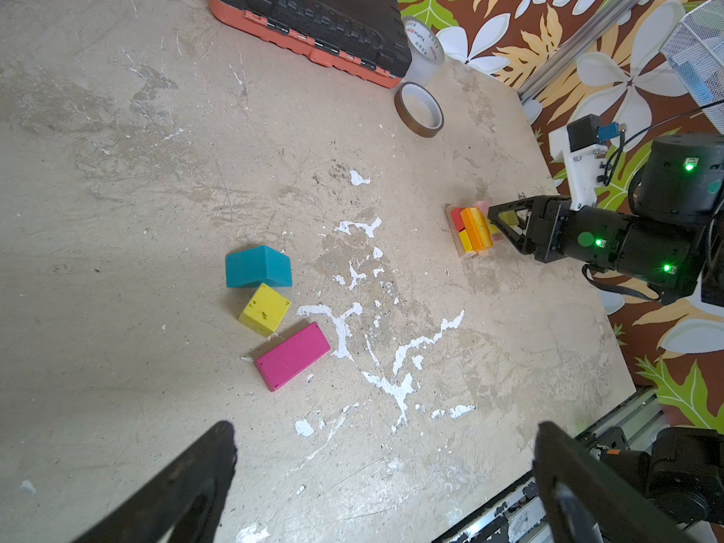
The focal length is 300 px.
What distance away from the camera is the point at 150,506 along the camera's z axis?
0.067 metres

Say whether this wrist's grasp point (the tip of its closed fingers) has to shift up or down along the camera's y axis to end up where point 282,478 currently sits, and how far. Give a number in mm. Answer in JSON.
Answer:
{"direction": "down", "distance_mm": 107}

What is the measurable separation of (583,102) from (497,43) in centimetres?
24.8

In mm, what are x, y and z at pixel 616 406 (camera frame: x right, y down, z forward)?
(460, 227, 516)

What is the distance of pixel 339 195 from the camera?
1.222 feet

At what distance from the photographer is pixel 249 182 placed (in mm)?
324

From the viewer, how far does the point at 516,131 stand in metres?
0.674

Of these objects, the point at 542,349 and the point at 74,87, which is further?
the point at 542,349

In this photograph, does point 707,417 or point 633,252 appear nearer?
point 633,252

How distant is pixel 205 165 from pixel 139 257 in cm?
10.2

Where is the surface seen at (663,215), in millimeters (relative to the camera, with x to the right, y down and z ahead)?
(259, -45, 241)

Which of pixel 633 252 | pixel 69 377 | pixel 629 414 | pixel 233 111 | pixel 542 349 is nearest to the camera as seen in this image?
pixel 69 377

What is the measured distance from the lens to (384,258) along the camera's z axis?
0.374m

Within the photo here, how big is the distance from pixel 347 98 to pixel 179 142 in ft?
0.768

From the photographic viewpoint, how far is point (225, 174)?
315 mm

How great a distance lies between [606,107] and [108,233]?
2.988 ft

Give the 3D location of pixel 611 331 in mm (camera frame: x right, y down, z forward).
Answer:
(516, 116, 591)

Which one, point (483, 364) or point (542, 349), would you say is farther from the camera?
point (542, 349)

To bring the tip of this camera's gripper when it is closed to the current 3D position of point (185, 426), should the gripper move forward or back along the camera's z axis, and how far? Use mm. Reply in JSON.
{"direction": "forward", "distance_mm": 143}

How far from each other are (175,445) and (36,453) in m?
0.071

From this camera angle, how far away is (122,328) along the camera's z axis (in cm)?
24.0

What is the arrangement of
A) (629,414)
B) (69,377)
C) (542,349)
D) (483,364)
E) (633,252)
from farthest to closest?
1. (629,414)
2. (542,349)
3. (483,364)
4. (633,252)
5. (69,377)

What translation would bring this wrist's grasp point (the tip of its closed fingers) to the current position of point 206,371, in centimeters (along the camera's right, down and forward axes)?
(-12.9, 2.4, 16.0)

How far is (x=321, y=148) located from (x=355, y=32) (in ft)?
0.515

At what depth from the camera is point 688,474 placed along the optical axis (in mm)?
308

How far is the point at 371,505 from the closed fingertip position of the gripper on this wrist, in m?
0.235

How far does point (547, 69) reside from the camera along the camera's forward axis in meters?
0.738
